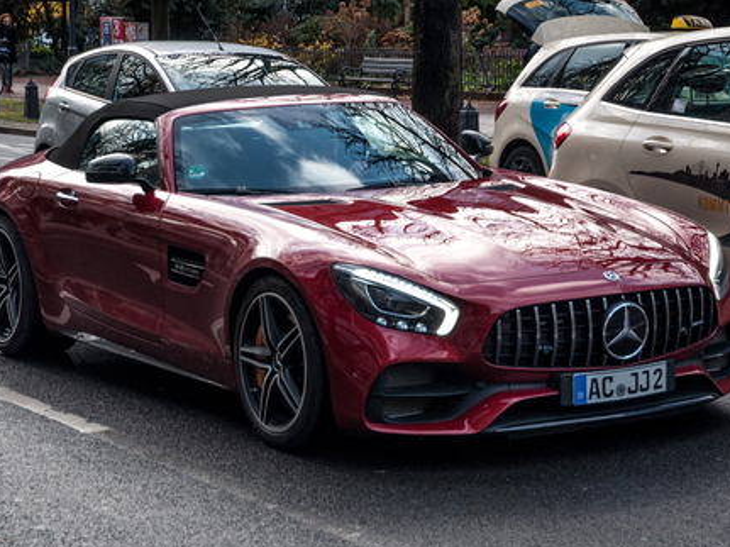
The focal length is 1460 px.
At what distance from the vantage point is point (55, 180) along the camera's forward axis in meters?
6.91

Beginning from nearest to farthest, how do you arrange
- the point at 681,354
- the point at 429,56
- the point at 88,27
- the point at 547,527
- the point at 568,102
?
1. the point at 547,527
2. the point at 681,354
3. the point at 568,102
4. the point at 429,56
5. the point at 88,27

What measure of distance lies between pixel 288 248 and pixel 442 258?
0.58 metres

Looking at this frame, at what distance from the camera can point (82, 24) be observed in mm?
52273

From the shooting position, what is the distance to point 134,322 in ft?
20.4

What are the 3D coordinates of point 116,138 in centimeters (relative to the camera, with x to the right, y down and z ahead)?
(-116, -63, 681)

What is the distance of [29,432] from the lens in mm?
5876

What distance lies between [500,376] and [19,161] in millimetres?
3473

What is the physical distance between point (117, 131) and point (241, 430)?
5.72ft

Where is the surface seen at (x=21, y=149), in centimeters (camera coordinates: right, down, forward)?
(-508, -182, 2151)

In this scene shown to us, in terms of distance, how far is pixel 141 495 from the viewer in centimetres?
501

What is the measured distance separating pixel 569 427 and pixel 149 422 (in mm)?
1833

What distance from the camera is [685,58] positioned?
26.3 feet

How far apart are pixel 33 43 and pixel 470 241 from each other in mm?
60025

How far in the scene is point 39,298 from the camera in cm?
700

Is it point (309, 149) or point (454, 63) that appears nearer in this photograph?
point (309, 149)

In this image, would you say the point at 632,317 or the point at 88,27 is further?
the point at 88,27

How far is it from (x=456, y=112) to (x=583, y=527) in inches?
451

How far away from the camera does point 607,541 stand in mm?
4503

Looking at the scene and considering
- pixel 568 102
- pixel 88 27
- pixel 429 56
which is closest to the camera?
pixel 568 102

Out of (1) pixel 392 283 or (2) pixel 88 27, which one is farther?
(2) pixel 88 27

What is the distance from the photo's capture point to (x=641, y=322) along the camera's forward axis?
17.4ft

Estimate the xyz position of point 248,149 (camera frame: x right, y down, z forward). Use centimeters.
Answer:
(-51, -53, 632)
